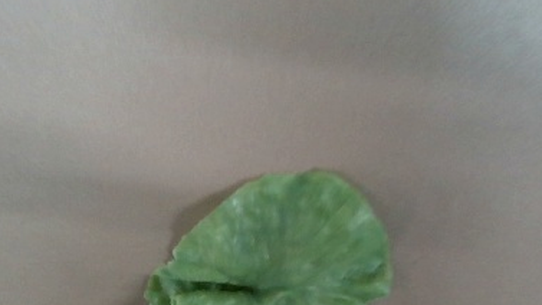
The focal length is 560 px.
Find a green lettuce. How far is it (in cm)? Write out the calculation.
Pixel: (269, 282)
Edges: (148, 285), (390, 267)
Size in the image = √((390 - 148)² + (285 - 267)²) = 243 px
Real size ≈ 12.4 cm
Depth = focal length · real size / size in the image = 560 · 12.4 / 243 = 28.6 cm
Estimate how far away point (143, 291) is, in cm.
27.9
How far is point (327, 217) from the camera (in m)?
0.275
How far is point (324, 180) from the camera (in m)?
0.268
